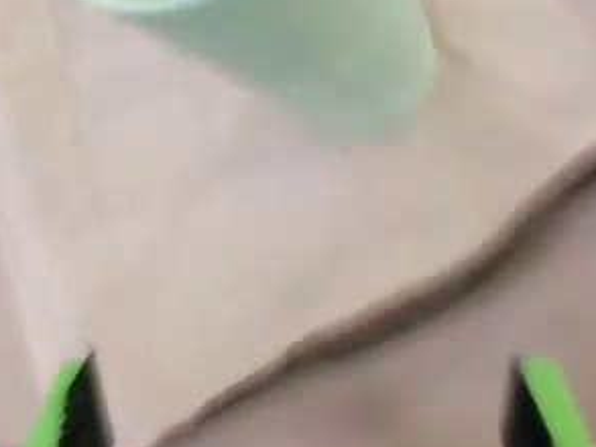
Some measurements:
**What's the distance to the mat at (163,226) from the camera position, in mm?**
~320 millimeters

**What's the distance to the point at (395,100) from the camera position, in mm?**
~264 millimeters

**What's the distance to the point at (55,78) from the camera position, in mm?**
~358 millimeters

**What's the distance to the point at (206,177) from the camera position, in mm?**
~317 millimeters

**What's the distance to the point at (544,92) from the camera position, in mm?**
~265 millimeters

**What's the distance to the point at (220,275) from the camera position, in mm?**
~303 millimeters

